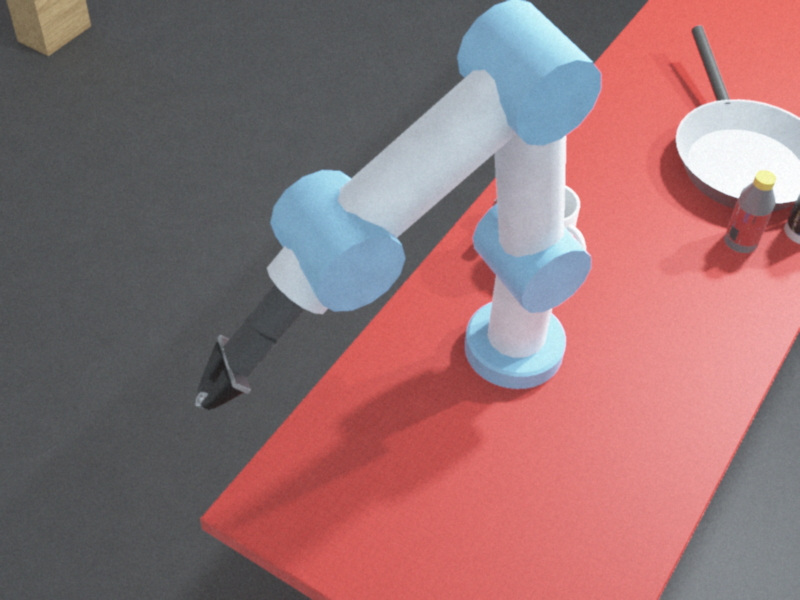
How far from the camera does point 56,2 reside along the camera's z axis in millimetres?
2951

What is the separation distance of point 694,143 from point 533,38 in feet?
2.625

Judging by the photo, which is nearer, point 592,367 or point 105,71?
point 592,367

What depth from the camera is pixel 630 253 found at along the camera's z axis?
1.643m

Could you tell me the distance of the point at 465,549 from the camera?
1.320 m

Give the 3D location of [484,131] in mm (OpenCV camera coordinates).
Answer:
(84, -168, 1104)

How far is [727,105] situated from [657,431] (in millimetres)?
649

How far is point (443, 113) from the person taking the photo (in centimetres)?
111.1

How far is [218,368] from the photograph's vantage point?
48.35 inches

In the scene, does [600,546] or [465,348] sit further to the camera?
[465,348]

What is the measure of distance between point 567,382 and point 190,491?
96.2 centimetres

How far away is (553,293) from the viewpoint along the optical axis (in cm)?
135.1

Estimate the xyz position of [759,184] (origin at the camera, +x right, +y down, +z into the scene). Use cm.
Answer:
(50.8, -16.3, 156.5)

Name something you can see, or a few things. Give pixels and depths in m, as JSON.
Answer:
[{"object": "pan", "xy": [737, 141], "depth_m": 1.809}]

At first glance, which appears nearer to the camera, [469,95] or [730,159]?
[469,95]

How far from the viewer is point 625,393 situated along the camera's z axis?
1.477m

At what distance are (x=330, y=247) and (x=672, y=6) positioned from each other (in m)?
1.217

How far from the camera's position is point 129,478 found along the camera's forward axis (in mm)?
2174
